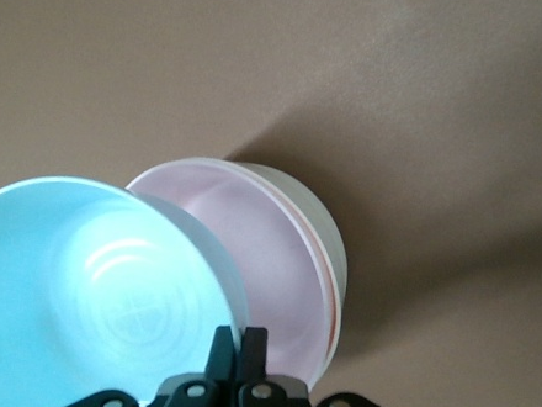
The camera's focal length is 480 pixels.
Locate the light blue bowl with one point.
=> (63, 305)
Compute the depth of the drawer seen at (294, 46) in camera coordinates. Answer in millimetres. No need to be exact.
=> Not in frame
Tell me the distance from the viewpoint to the pink bowl seen at (279, 255). Answer in millimetres. No need to be exact.
=> 240 millimeters
how far is it the surface at (74, 296) to the surface at (239, 94)
Answer in millimetres. No need to be exact.
=> 121 millimeters
